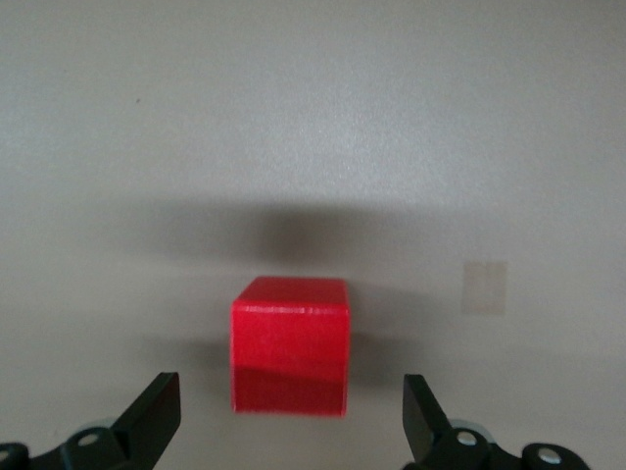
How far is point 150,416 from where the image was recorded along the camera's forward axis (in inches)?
4.87

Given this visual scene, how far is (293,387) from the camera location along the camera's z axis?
159mm

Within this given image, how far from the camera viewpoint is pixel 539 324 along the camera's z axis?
0.652 feet

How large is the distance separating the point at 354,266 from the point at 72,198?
0.493 feet

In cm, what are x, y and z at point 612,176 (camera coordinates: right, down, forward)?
(15.2, -3.0, 18.9)

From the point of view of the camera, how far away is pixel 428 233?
0.640ft

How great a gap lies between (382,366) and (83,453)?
0.476ft

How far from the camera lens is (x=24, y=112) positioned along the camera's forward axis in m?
0.192

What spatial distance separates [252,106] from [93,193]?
0.308 feet

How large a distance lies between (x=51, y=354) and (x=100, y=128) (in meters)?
0.126

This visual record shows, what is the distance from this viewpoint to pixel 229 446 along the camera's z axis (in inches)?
8.31

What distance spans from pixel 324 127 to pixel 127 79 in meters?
0.101

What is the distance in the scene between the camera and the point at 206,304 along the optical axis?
0.663ft

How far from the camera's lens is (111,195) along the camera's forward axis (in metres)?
0.196

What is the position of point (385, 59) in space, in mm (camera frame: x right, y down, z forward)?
(36, -86, 186)

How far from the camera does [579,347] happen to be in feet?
0.655

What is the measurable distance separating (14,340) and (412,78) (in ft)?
0.828

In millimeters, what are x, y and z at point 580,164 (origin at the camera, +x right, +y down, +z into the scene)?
(135, -36, 189)
